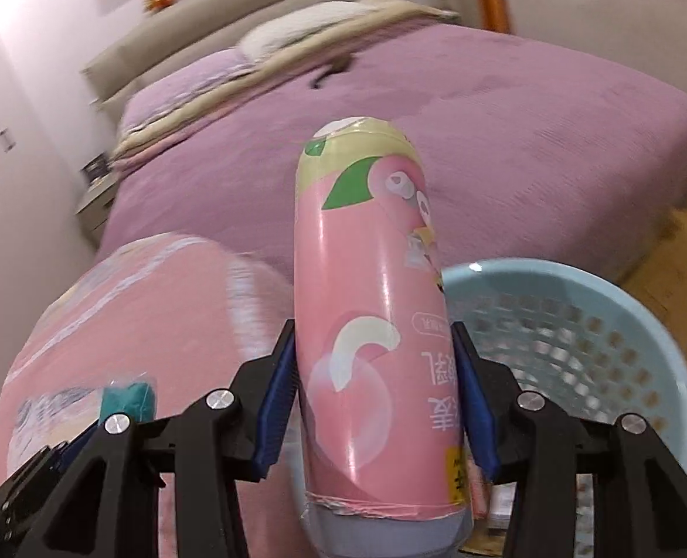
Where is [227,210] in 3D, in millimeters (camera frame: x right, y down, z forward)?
(-270, -154, 797)

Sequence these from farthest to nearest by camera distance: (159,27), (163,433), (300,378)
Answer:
(159,27), (300,378), (163,433)

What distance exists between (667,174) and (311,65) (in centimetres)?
138.5

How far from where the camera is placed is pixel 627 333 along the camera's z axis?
0.196m

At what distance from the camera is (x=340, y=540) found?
7.7 centimetres

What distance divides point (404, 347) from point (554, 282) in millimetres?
200

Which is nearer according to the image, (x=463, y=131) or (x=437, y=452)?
(x=437, y=452)

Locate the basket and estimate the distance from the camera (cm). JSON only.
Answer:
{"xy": [637, 333], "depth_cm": 18.5}

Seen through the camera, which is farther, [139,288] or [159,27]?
[159,27]

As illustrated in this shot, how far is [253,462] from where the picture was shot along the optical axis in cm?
6.7

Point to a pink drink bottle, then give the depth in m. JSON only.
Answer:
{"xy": [372, 333], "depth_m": 0.094}

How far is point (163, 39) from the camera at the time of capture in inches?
58.50

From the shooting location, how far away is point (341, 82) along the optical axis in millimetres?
1127

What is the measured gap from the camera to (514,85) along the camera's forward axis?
75.3cm

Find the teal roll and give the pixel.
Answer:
[129,398]

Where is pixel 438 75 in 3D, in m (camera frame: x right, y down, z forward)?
(0.274, -0.604, 0.925)

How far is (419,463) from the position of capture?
0.263ft

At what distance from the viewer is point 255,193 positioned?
0.804m

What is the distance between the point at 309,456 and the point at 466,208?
52.0cm

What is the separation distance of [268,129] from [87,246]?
1590 mm
